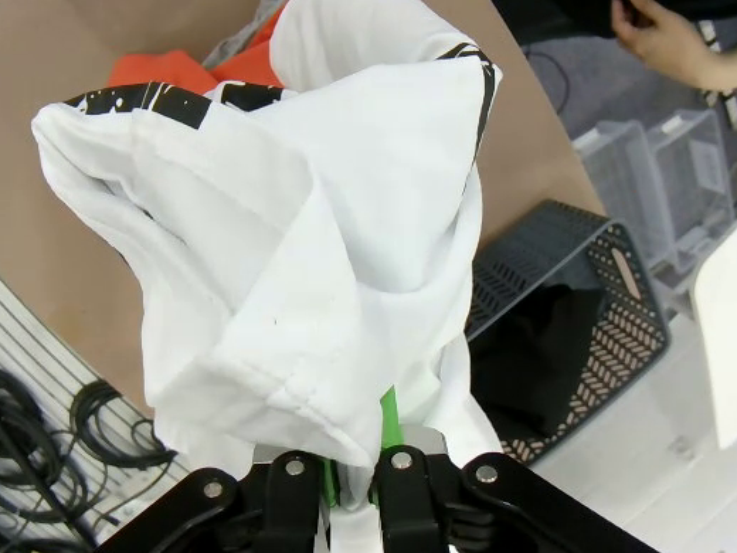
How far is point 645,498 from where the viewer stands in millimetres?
1441

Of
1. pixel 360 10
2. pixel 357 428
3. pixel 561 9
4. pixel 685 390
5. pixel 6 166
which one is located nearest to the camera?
pixel 357 428

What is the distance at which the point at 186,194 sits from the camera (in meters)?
0.120

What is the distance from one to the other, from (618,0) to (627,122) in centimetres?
123.5

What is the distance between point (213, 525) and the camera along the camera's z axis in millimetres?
91

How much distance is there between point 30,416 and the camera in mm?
661

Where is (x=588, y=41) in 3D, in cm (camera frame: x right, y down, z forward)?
(69.6, -74.2, 141.8)

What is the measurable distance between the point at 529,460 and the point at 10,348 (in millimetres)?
739

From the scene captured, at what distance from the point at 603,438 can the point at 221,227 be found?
193.2cm

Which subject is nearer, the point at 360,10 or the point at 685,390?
the point at 360,10

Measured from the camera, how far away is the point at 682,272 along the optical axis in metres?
1.855

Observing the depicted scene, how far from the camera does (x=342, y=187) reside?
0.336 ft

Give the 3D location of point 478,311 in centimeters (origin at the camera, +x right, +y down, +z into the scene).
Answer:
(10.8, 3.4, 50.2)

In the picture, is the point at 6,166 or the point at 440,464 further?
the point at 6,166

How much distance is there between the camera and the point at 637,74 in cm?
149.6

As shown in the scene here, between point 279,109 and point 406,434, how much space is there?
0.262ft

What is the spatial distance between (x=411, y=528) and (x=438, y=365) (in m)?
0.062

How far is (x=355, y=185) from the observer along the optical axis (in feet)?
0.336

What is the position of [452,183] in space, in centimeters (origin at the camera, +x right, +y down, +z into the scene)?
(1.8, -2.0, 10.8)

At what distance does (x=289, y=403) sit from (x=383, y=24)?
141mm

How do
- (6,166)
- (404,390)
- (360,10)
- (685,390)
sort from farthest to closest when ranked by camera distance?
(685,390) → (6,166) → (360,10) → (404,390)

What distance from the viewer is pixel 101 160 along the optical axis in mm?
157

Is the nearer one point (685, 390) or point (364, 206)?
point (364, 206)
